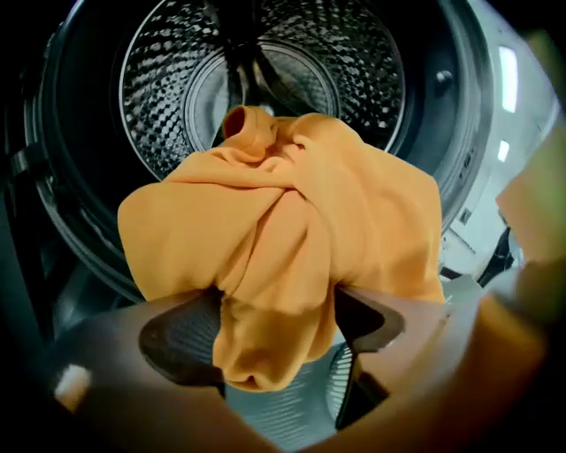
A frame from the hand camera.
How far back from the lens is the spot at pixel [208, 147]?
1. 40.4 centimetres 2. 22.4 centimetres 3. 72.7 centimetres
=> 1
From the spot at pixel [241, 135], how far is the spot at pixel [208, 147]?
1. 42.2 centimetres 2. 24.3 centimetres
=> 1
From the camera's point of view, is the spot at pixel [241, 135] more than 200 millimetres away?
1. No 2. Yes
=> 1
